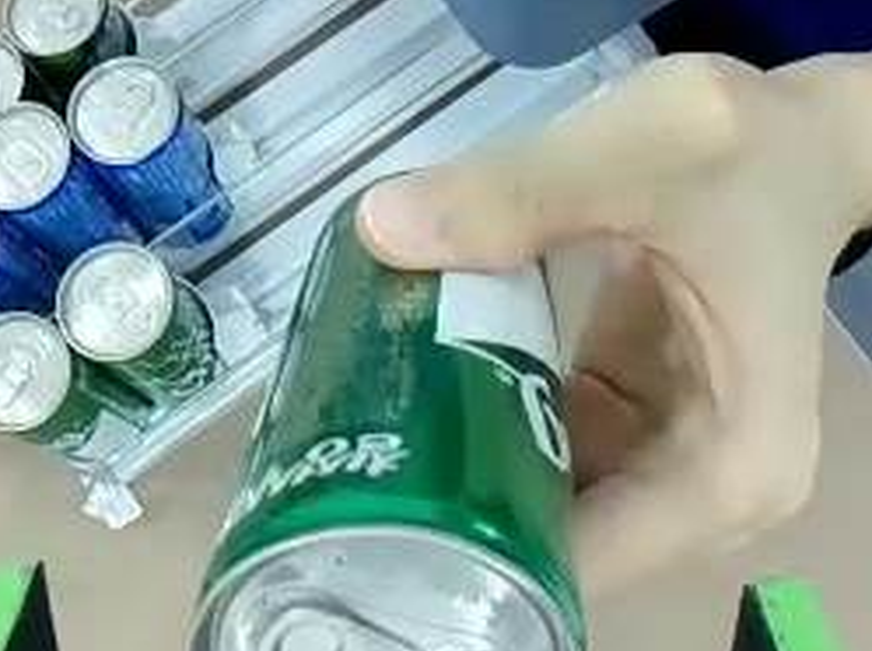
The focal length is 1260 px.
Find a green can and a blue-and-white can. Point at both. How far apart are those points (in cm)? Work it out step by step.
Green can: at (19, 379), depth ~ 52.3 cm
Blue-and-white can: at (138, 131), depth ~ 55.5 cm
Difference across the image ~ 11.8 cm
Depth difference = 55.5 - 52.3 = 3.2 cm
Straight-line distance = sqrt(difference across the image**2 + depth difference**2) = sqrt(11.8**2 + 3.2**2) = 12.2 cm
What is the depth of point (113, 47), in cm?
62.1
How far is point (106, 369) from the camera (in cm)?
56.6
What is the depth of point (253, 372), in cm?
65.2
